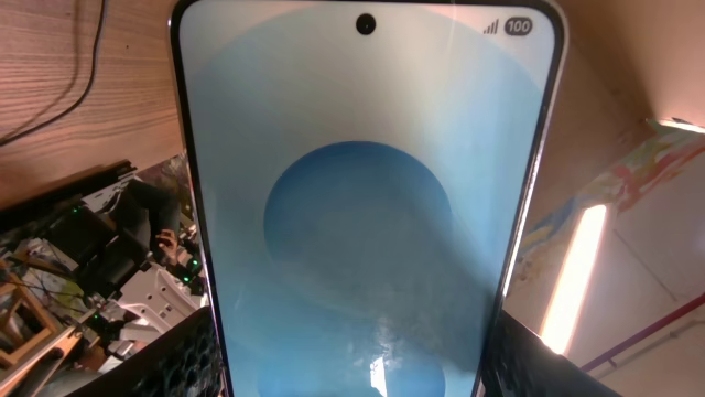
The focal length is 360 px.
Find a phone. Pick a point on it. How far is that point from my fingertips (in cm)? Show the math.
Where the fingertips would meet: at (349, 326), depth ≈ 9.5 cm
Phone: at (366, 105), depth ≈ 6.8 cm
Ahead = object depth - fingertip depth = 6.8 - 9.5 = -2.7 cm
Right of the fingertips ≈ 0.3 cm
Down from the fingertips ≈ -5.2 cm
Total distance = √(ahead² + right² + down²) = √((-2.7)² + 0.3² + (-5.2)²) = 5.9 cm
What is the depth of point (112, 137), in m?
0.492
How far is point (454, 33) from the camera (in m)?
0.063
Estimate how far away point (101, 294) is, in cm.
45.7
